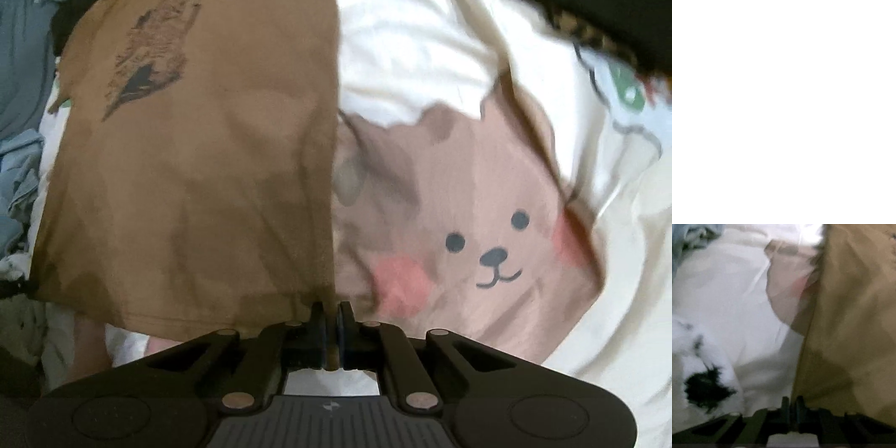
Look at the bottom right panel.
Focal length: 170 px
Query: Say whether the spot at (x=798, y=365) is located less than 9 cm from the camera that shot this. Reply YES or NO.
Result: NO
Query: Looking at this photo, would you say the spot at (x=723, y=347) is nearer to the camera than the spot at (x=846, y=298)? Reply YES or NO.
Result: YES
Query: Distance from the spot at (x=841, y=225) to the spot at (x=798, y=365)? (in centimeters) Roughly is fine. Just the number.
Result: 29
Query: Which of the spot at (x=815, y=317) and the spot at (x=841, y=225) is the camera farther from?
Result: spot at (x=841, y=225)
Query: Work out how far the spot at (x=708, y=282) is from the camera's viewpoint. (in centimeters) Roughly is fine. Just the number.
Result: 21
